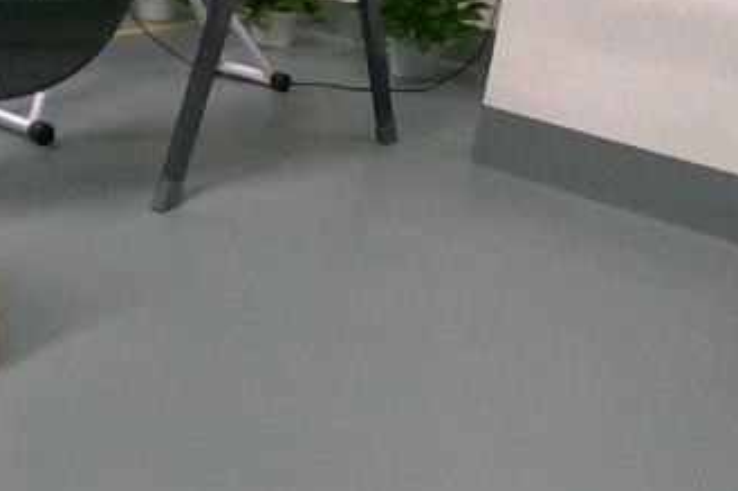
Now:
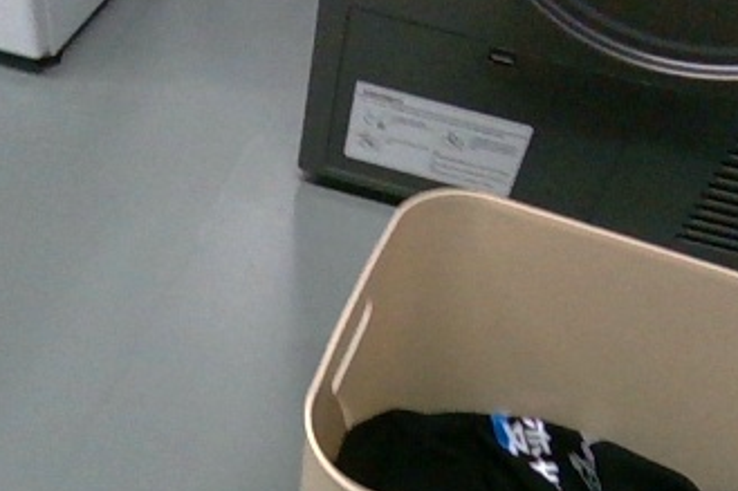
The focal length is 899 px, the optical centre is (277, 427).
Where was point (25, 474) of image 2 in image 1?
out of view
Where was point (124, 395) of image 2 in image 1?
out of view
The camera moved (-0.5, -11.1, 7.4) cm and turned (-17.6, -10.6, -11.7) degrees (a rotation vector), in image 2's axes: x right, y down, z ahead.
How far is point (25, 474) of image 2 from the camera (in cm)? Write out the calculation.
Same point in image 1: out of view, so can't triangulate
Depth ≈ 69.7 cm
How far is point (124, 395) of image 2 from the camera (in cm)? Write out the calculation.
Same point in image 1: out of view, so can't triangulate
Depth ≈ 75.3 cm
